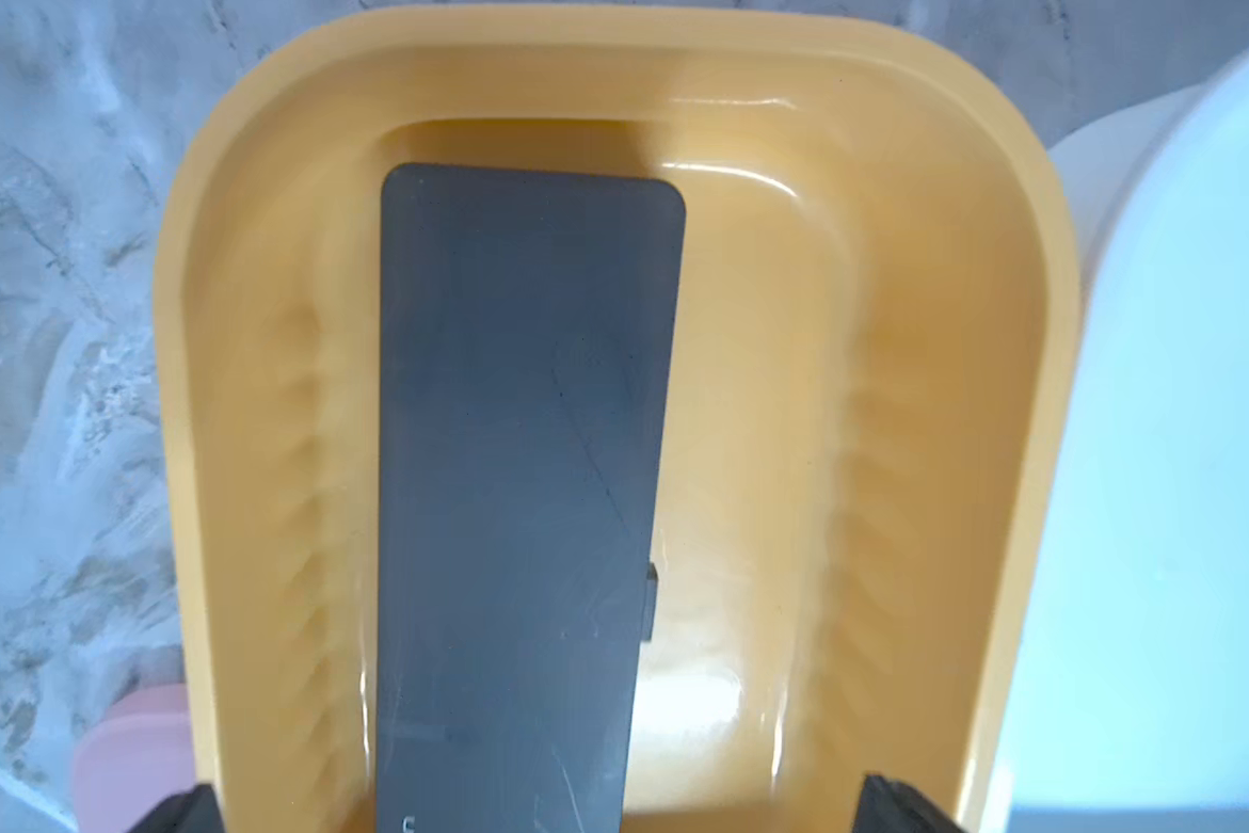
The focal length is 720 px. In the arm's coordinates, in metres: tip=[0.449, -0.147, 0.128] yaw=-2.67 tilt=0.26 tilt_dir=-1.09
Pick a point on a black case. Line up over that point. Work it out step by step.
Black case: pixel (515, 550)
Spot straight below the gripper: (542, 570)
Offset right in the image: about -0.007 m
Offset up in the image: about 0.005 m
Image right, in the arm's axes = (cos(yaw), sin(yaw)) = (cos(-2.67), sin(-2.67)) = (-0.891, -0.454)
Image up, in the arm's axes = (-sin(yaw), cos(yaw)) = (0.454, -0.891)
Move = offset right * image right + offset up * image up = -0.007 * (-0.891, -0.454) + 0.005 * (0.454, -0.891) = (0.009, -0.001) m
Target = tip + move = (0.449, -0.147) + (0.009, -0.001) = (0.458, -0.148) m
Length of the move = sqrt(0.009^2 + (-0.001)^2) = 0.009 m
Already lined up (within 0.02 m)? 0.009 < 0.02, so yes
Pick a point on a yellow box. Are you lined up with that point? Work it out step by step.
Yellow box: pixel (1013, 417)
Spot straight below the gripper: (542, 570)
Offset right in the image: about 0.085 m
Offset up in the image: about 0.041 m
Image right, in the arm's axes = (cos(yaw), sin(yaw)) = (cos(-2.67), sin(-2.67)) = (-0.891, -0.454)
Image up, in the arm's axes = (-sin(yaw), cos(yaw)) = (0.454, -0.891)
Move = offset right * image right + offset up * image up = 0.085 * (-0.891, -0.454) + 0.041 * (0.454, -0.891) = (-0.057, -0.075) m
Target = tip + move = (0.449, -0.147) + (-0.057, -0.075) = (0.392, -0.222) m
Length of the move = sqrt((-0.057)^2 + (-0.075)^2) = 0.094 m
Lined up (within 0.02 m)? 0.094 >= 0.02, so no
